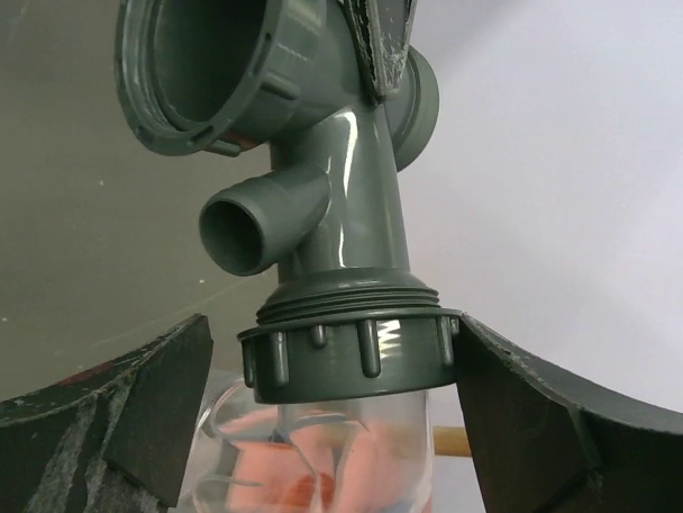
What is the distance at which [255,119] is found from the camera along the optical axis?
11.4cm

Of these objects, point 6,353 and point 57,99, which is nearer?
point 6,353

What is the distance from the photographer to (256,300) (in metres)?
0.62

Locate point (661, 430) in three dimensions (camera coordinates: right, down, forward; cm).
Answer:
(4.4, 2.4, 6.0)

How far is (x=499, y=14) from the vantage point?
0.68m

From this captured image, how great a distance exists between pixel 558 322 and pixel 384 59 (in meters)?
0.59

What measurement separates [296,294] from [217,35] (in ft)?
0.28

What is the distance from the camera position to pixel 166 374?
0.11 metres

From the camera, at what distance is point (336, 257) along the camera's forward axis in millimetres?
126

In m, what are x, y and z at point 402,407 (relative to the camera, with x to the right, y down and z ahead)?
(0.018, 0.044, 0.128)

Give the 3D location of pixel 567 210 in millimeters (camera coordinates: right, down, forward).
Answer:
(320, -64, 619)

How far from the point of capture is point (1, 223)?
403 millimetres

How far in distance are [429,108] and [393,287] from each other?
0.285 ft

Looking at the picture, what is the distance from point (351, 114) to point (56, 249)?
0.41 meters

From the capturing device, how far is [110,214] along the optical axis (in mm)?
485

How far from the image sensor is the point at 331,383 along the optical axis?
0.11 metres

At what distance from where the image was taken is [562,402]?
80mm

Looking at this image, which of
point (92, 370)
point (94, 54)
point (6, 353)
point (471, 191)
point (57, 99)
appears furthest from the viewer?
point (471, 191)

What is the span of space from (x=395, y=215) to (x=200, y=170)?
51.0cm

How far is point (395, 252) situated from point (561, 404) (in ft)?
0.22

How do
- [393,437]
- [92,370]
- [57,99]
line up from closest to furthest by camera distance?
[92,370]
[393,437]
[57,99]

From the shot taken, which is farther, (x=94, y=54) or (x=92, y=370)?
(x=94, y=54)

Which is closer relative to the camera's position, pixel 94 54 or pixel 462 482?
pixel 94 54
